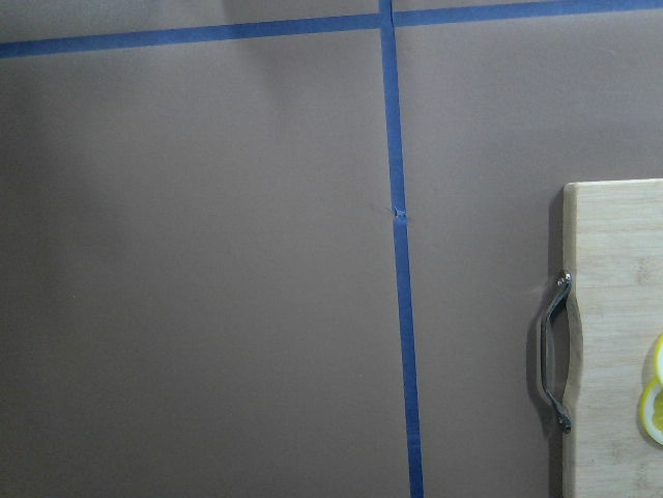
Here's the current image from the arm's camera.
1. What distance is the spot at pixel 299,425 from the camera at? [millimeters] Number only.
360
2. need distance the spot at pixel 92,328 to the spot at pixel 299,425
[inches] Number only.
6.6
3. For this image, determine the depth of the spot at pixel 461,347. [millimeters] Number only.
355
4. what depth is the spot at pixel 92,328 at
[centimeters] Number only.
35.1
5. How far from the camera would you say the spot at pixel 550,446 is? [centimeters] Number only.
36.3
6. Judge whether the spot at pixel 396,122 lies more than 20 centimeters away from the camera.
yes
